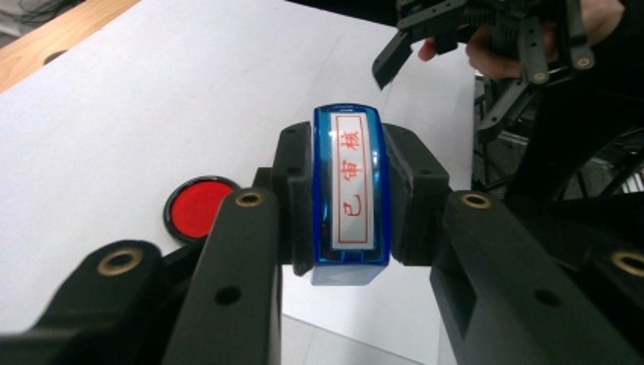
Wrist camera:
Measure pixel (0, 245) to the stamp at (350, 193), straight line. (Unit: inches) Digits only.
12
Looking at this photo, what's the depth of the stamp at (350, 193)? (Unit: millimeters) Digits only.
89
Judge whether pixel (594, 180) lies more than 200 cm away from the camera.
No.
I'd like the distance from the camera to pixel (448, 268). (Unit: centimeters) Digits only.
8
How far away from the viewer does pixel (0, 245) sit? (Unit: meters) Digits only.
0.25
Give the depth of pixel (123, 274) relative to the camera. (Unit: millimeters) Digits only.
58
